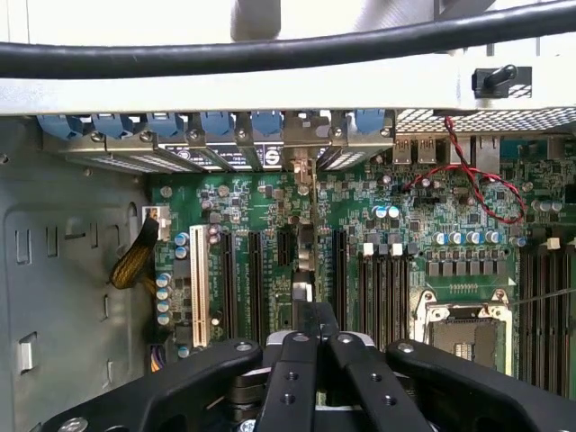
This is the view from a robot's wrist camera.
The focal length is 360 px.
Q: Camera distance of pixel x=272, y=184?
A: 26.3 centimeters
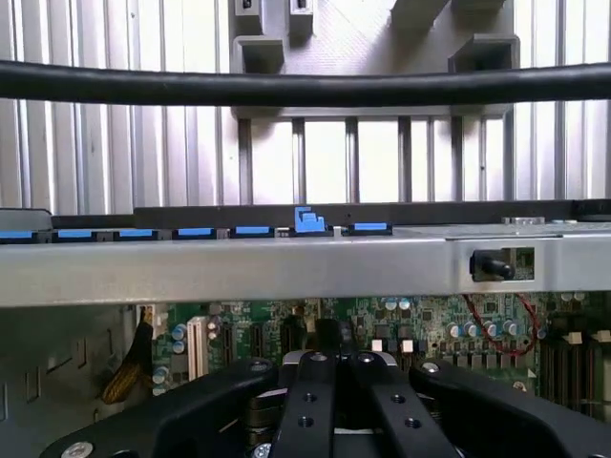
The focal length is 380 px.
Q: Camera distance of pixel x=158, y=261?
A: 10.6 centimeters
